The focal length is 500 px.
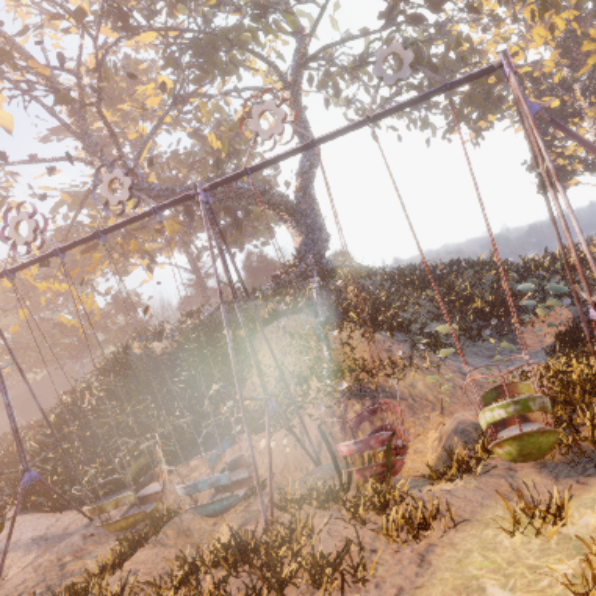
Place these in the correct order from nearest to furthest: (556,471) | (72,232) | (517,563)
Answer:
1. (517,563)
2. (556,471)
3. (72,232)

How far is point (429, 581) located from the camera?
5.32 m

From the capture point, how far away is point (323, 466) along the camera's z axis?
10.6 metres

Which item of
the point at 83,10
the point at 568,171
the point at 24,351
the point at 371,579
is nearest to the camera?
the point at 371,579

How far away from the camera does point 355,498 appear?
761cm

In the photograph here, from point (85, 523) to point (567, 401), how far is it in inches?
461

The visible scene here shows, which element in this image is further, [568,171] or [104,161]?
[568,171]

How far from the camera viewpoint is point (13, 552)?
13290 millimetres

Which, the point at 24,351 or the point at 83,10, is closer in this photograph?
the point at 83,10

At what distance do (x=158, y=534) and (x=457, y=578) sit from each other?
6446 millimetres

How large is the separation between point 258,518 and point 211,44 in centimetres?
1917

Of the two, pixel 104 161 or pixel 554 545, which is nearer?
pixel 554 545

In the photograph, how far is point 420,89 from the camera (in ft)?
101

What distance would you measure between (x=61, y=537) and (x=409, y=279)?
562 inches

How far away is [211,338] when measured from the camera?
19.7 m

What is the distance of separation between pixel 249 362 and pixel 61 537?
730cm

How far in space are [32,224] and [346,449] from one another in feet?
27.0

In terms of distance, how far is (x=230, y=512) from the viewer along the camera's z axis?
35.9 ft

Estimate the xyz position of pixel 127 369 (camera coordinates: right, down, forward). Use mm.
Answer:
(-6028, 2557, 18521)

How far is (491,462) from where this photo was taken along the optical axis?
847cm

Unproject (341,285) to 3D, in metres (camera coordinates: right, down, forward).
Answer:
(1.90, -0.54, 20.94)

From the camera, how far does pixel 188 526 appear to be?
34.0ft

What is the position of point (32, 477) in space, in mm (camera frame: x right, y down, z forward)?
(-5821, 3960, 11666)
